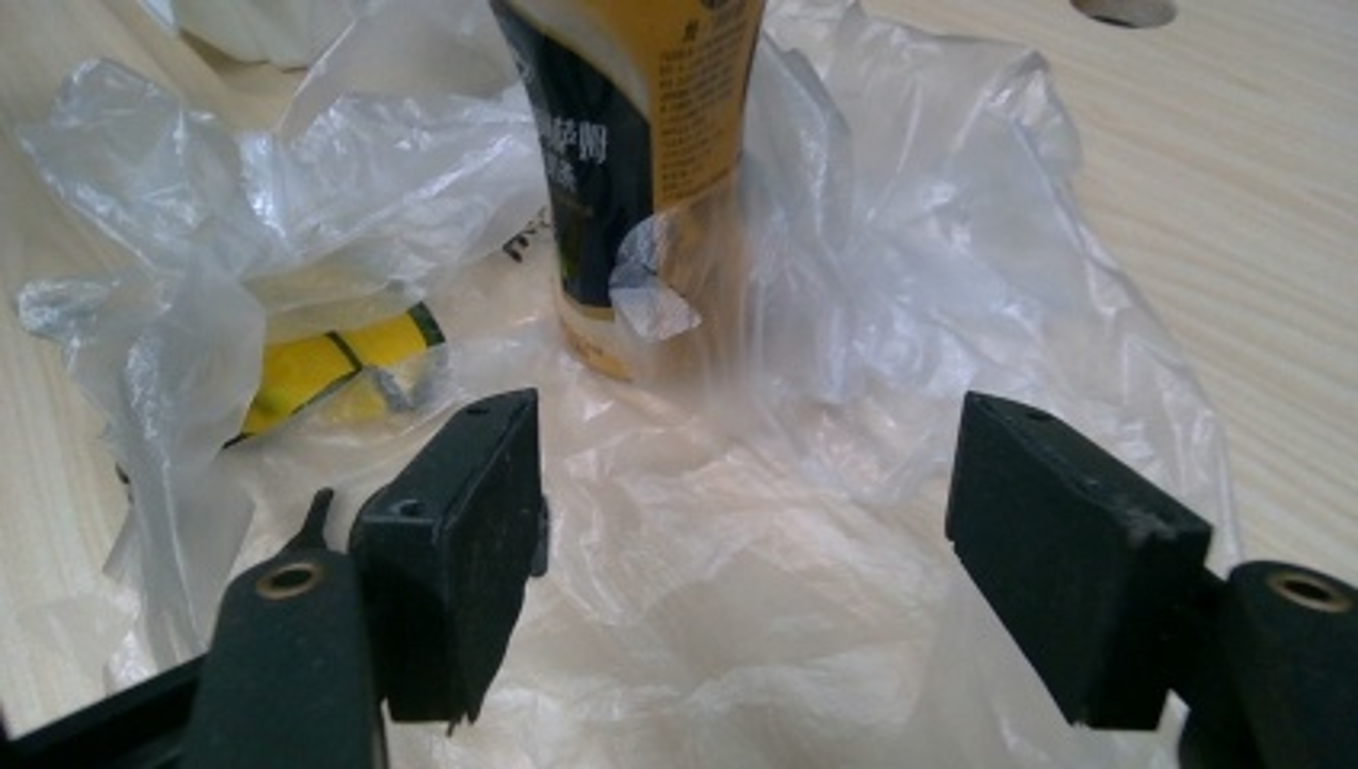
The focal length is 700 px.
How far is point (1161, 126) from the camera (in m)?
0.281
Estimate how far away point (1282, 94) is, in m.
0.292
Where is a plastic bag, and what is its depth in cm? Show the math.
Location: (757, 632)
Edges: (81, 382), (1193, 382)
Apparent size = 1193 - 81 = 1112 px
Actual size: about 26.1 cm
Distance from the camera = focal length * actual size / apparent size = 700 * 26.1 / 1112 = 16.4 cm
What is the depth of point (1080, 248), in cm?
20.1
